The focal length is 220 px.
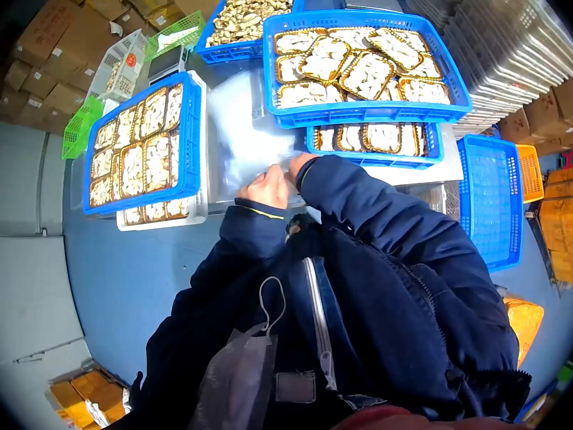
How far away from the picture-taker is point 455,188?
891mm

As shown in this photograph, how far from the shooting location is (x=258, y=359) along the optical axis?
15.6 cm

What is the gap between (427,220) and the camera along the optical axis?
0.275 m

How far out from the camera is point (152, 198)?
56.9 cm

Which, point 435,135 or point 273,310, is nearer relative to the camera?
point 273,310

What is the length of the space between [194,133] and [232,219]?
1.337 feet

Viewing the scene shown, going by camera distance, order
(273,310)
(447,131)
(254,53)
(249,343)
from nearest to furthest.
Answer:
(249,343), (273,310), (447,131), (254,53)

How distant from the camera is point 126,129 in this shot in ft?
2.014

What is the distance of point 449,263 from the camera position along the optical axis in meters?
0.216

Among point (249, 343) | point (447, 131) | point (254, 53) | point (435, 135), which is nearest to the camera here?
point (249, 343)

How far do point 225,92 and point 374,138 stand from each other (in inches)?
21.97

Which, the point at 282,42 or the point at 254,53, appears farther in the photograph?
the point at 254,53

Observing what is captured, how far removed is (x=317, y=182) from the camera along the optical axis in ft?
1.162

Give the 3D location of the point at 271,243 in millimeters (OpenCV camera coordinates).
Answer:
(-24, 47, 361)

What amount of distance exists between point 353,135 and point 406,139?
6.68 inches

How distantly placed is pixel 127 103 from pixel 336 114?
77.5 cm

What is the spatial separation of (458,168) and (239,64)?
0.932 m

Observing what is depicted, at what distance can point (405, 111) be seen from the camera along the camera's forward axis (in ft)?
1.630

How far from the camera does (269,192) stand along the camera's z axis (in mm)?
356

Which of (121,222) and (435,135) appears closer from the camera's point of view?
(435,135)

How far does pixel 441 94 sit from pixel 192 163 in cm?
80.9

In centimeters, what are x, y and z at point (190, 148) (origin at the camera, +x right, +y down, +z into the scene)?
(-28.4, -19.7, 58.7)

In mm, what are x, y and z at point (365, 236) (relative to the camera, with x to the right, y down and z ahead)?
(127, 35, 340)
